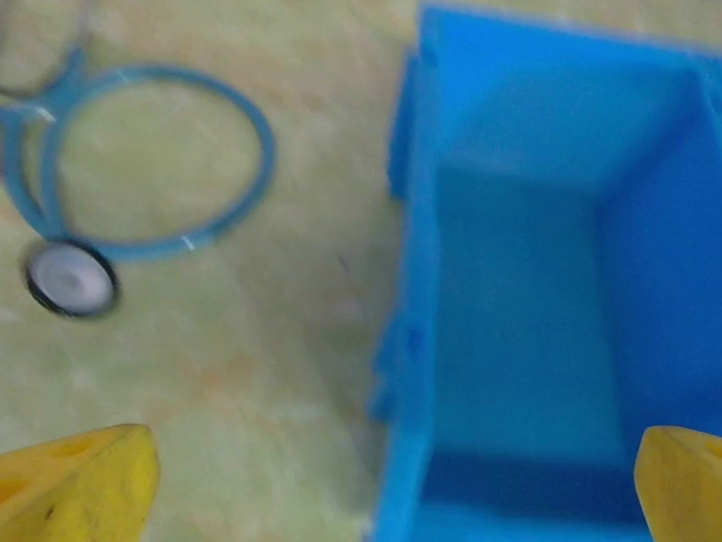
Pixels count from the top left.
1. Determine how far the end effector tips are from the blue tray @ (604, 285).
24.7 cm
